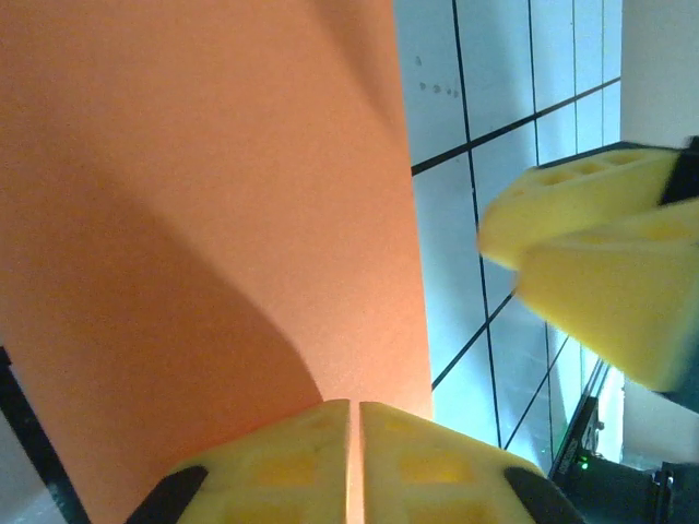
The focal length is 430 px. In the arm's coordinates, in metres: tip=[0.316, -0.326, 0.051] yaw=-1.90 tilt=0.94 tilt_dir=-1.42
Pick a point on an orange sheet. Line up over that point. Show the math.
Orange sheet: pixel (210, 262)
Where the gripper would land: (247, 383)
Offset right in the image ~ -0.011 m
Offset up in the image ~ 0.034 m
Image right, in the arm's axes = (cos(yaw), sin(yaw)) = (cos(-1.90), sin(-1.90)) = (-0.323, -0.946)
Image up, in the arm's axes = (-sin(yaw), cos(yaw)) = (0.946, -0.323)
Move = offset right * image right + offset up * image up = -0.011 * (-0.323, -0.946) + 0.034 * (0.946, -0.323) = (0.036, -0.001) m
Goal = tip + move = (0.316, -0.326) + (0.036, -0.001) = (0.352, -0.327) m
Length of the move = sqrt(0.036**2 + (-0.001)**2) = 0.036 m
Lined up already (within 0.02 m)? 0.036 >= 0.02, so no
